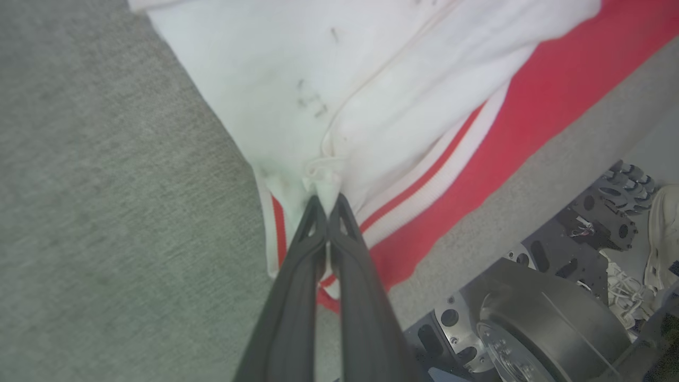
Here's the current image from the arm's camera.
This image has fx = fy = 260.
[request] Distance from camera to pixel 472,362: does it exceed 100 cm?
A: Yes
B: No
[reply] B
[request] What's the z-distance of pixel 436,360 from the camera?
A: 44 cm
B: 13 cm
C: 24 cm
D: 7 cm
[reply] A
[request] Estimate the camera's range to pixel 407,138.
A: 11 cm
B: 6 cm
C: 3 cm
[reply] A
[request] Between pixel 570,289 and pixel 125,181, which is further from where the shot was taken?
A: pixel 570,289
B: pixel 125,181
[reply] A
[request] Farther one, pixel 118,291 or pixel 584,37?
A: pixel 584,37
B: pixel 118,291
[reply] A
